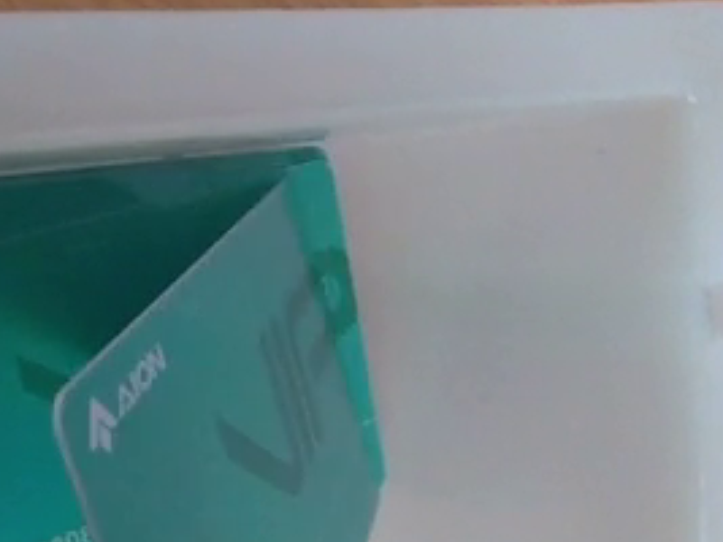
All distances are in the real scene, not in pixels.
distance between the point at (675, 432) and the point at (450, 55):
5.6 cm
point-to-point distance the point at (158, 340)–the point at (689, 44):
6.9 cm
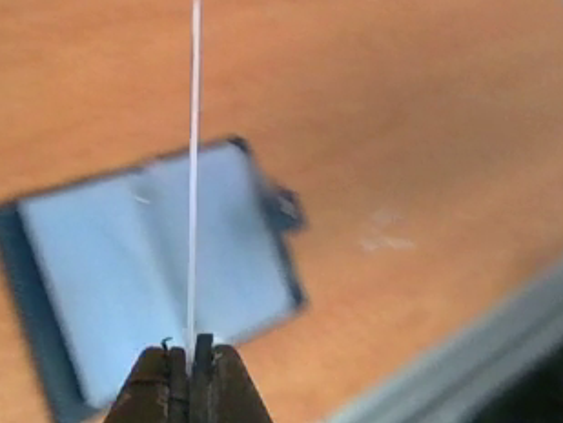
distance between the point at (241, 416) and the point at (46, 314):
25.6 cm
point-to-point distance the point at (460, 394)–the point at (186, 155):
23.7 cm
